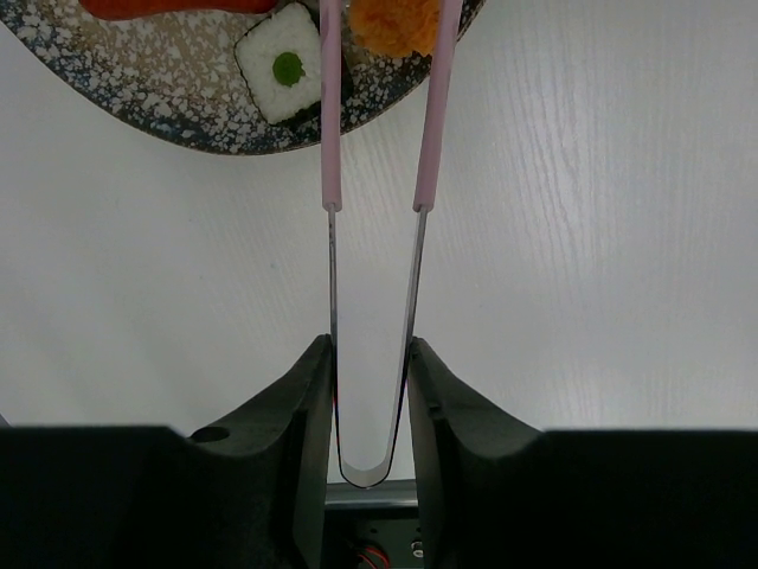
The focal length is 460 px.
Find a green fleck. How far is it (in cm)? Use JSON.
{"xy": [288, 65], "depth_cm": 20.0}
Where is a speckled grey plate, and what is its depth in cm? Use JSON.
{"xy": [161, 71], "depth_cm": 23.2}
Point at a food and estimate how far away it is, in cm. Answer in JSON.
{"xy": [393, 29], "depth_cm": 18.5}
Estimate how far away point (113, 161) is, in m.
0.270
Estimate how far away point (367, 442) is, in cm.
35.1
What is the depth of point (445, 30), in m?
0.121
